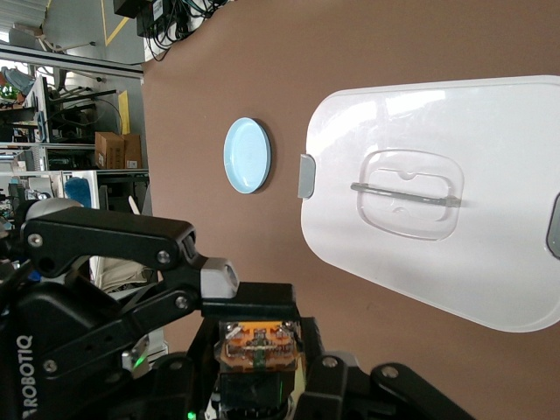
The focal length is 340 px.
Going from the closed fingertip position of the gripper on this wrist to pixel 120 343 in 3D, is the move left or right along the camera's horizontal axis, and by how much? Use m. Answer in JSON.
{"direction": "left", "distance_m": 0.054}

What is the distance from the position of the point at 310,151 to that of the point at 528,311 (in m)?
0.310

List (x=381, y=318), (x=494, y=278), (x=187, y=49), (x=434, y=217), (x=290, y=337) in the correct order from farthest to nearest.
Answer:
(x=187, y=49) > (x=381, y=318) > (x=434, y=217) > (x=494, y=278) > (x=290, y=337)

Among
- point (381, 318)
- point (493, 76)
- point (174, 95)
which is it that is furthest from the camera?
point (174, 95)

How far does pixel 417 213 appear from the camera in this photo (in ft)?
1.233

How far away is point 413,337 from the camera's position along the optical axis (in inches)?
21.93

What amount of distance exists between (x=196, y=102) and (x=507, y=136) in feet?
2.871

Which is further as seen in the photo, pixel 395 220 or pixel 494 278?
pixel 395 220

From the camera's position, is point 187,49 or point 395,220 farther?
point 187,49

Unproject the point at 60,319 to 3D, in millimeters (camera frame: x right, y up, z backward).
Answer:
(-90, -44, -137)

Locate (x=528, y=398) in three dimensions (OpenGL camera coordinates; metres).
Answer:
(0.326, -0.248, -0.445)

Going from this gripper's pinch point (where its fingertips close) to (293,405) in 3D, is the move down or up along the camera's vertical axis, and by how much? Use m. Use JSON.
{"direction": "down", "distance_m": 0.028}

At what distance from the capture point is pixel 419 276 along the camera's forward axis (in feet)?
1.252

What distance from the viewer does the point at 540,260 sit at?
295 millimetres

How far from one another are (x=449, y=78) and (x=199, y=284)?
484mm

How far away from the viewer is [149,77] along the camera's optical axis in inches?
48.87

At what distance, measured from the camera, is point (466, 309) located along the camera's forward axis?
347 mm

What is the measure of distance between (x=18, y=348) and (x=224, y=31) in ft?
2.925

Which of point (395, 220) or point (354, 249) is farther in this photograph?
point (354, 249)

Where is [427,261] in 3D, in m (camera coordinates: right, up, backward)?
(0.161, -0.055, -0.373)

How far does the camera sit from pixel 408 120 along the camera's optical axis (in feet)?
1.224

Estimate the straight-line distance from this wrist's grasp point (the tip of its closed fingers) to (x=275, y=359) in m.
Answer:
0.023

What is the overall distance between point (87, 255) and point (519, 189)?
337 millimetres

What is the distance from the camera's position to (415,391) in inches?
3.88

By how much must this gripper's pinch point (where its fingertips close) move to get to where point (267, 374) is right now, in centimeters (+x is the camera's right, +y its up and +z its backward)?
(0.5, -0.9, 2.1)

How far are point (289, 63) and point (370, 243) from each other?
456 mm

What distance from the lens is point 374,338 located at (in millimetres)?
617
